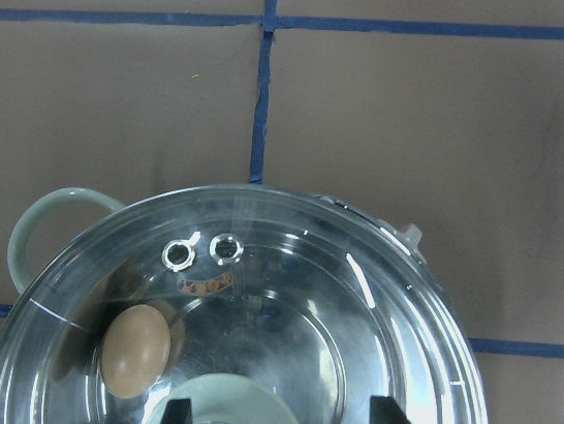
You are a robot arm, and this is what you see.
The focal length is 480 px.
distance, fingertips to the egg at (x=136, y=338) (cm):
15.3
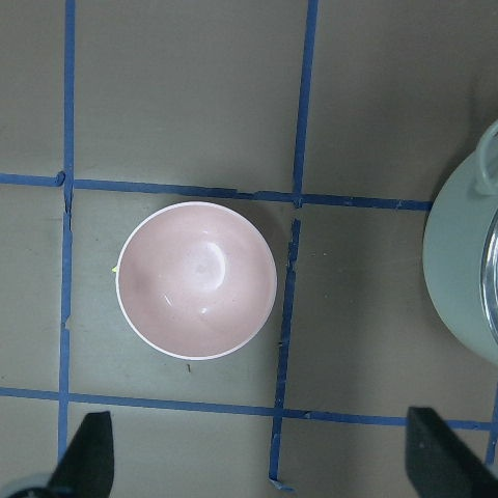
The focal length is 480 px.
distance, fingertips to the pot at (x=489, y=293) (cm):
29.2
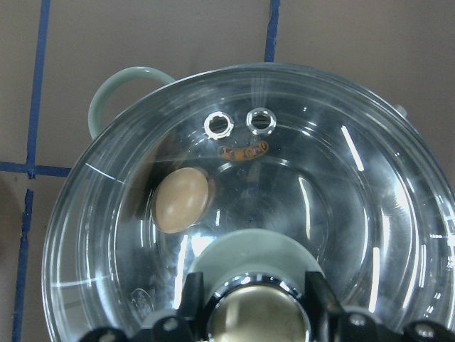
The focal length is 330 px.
distance, fingertips to the egg (cm):
12.2
